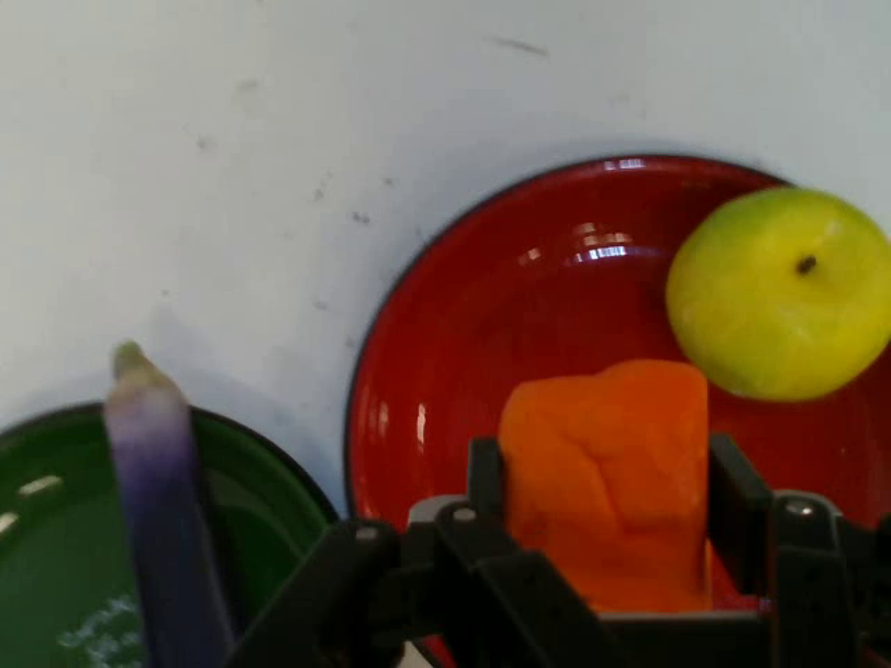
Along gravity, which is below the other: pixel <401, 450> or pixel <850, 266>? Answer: pixel <401, 450>
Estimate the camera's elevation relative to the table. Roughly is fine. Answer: 0.36 metres
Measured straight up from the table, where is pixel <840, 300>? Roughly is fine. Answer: 0.08 metres
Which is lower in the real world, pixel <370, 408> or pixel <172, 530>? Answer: pixel <370, 408>
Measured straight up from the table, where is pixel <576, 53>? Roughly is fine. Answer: 0.00 metres
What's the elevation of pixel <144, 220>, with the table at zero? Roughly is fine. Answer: 0.00 metres
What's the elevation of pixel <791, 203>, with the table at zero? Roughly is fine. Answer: 0.08 metres
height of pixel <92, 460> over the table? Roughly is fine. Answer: 0.02 metres
